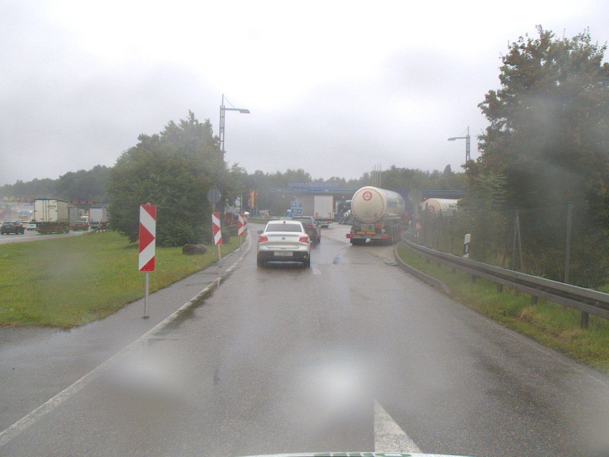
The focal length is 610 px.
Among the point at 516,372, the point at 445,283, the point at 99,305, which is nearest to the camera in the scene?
the point at 516,372

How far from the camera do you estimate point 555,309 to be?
410 inches

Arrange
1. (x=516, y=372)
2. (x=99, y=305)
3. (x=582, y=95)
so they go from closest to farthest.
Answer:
(x=516, y=372) < (x=99, y=305) < (x=582, y=95)

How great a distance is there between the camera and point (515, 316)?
10388mm

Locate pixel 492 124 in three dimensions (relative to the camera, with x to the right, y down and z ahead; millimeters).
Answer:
(8226, -4354, 26584)

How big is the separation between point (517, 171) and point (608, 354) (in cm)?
1851

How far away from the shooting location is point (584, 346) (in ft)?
25.6

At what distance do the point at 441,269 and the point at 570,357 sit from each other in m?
10.1

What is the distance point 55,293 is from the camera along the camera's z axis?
11.9 metres

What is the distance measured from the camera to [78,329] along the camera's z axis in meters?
9.22

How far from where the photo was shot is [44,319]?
910 cm

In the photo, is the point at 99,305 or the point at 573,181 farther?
the point at 573,181

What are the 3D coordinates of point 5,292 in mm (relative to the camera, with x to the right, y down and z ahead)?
(-5679, 1151, 11930)

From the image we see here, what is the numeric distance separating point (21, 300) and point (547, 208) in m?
22.0

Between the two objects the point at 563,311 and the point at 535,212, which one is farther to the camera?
the point at 535,212

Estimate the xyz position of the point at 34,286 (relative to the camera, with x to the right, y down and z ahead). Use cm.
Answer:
(-553, 114, 1283)

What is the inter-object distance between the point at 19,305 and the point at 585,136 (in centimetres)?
2074

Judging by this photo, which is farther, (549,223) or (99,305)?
(549,223)

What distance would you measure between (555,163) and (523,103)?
8.77ft

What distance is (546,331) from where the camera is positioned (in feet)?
29.7

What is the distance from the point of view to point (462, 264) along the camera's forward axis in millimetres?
14659

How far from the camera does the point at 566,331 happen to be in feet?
28.6

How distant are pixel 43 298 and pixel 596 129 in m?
19.8
